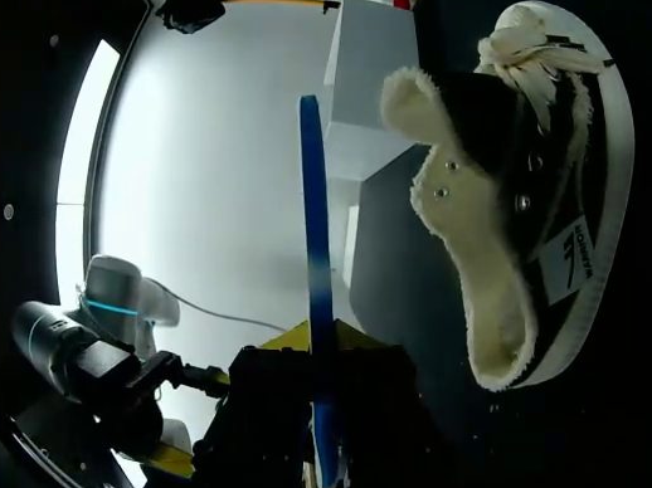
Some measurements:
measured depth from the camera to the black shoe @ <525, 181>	3 in
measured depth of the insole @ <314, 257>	3 in
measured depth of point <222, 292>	64 in
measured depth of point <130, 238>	60 in
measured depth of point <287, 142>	61 in
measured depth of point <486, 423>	6 in
